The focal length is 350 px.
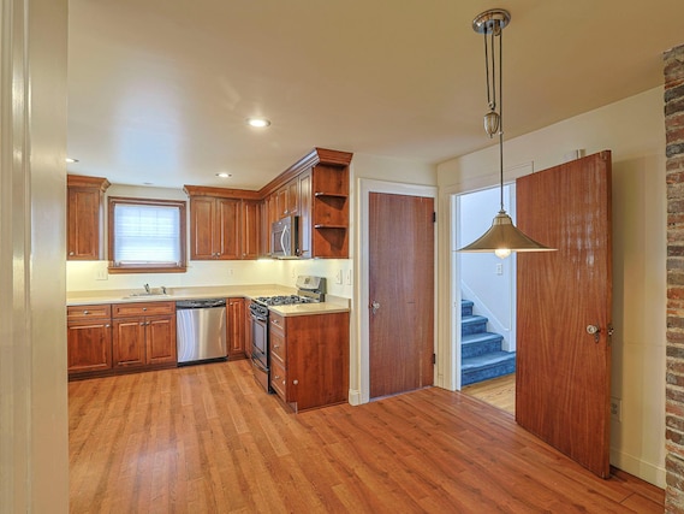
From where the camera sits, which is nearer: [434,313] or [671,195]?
[671,195]

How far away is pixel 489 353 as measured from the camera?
4481 mm

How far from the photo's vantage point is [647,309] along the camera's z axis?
2091 mm

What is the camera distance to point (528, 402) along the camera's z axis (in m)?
2.76

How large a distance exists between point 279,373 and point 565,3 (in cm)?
333

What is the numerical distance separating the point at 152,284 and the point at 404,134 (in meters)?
4.19

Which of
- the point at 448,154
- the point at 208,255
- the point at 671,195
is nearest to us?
the point at 671,195

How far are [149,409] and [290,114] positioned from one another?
116 inches

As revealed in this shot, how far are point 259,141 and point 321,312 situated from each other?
1625mm

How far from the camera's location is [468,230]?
17.1 feet

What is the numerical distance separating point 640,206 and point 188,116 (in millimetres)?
3041

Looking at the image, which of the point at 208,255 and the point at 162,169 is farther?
the point at 208,255

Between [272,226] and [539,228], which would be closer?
[539,228]

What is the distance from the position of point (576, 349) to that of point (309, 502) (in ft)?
6.45

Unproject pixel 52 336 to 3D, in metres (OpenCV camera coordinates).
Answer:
(-0.85, 0.23, 1.09)

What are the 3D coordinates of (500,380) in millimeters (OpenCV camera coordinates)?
(1848, 1438, 4023)

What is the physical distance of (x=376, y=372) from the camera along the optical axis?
3515 millimetres

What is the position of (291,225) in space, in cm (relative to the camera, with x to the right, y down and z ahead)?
(-54, -34, 386)

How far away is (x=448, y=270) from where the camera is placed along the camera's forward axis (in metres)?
3.66

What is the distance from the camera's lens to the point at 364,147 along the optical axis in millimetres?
3239

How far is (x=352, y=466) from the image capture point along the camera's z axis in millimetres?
2400

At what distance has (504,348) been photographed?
4.56 meters

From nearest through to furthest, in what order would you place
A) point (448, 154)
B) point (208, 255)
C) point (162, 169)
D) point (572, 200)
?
point (572, 200)
point (448, 154)
point (162, 169)
point (208, 255)
